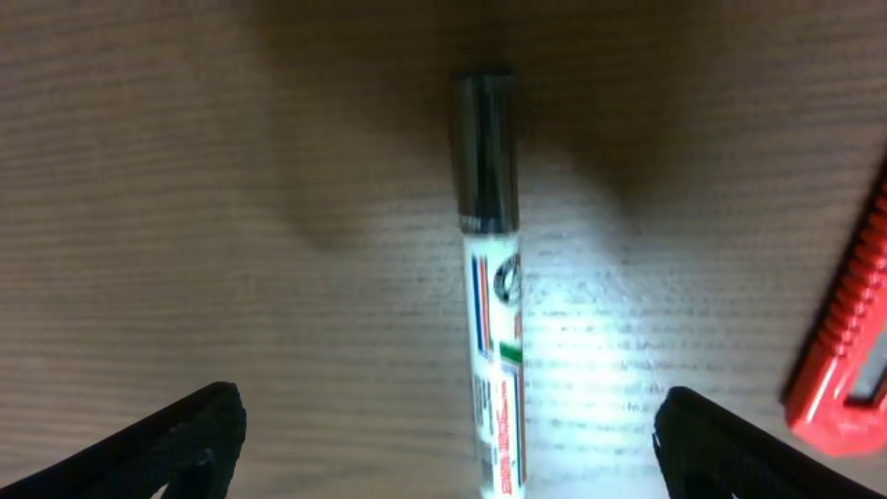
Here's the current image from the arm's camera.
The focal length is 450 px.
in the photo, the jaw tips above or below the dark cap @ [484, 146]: Below.
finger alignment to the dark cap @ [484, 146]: Right by 1 centimetre; up by 5 centimetres.
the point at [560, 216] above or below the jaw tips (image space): Above.
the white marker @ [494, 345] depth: 12 centimetres.
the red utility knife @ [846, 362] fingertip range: 11 centimetres.
